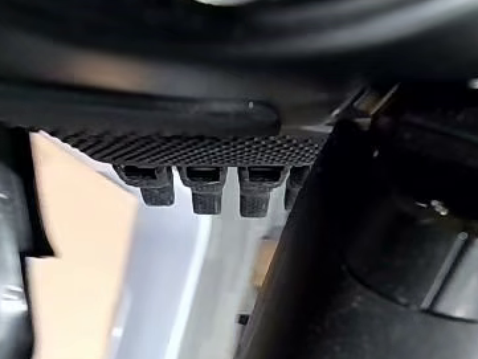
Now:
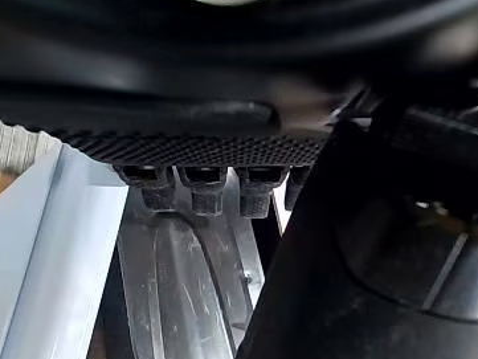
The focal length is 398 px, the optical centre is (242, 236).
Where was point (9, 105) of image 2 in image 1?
on the gripper
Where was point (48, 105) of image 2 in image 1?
on the gripper
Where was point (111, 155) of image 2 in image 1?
on the gripper
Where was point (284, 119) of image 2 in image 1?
on the gripper
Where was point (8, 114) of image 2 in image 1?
on the gripper
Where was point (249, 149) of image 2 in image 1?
on the gripper
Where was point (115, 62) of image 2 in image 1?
on the gripper
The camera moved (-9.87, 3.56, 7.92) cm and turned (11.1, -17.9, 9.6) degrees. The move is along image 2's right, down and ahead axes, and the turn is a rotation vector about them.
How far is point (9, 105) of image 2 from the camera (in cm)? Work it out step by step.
In image 1: it moves with the camera, so can't triangulate
Depth by eye ≈ 6.0 cm
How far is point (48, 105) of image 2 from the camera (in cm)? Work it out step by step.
In image 1: it moves with the camera, so can't triangulate
Depth by eye ≈ 6.0 cm
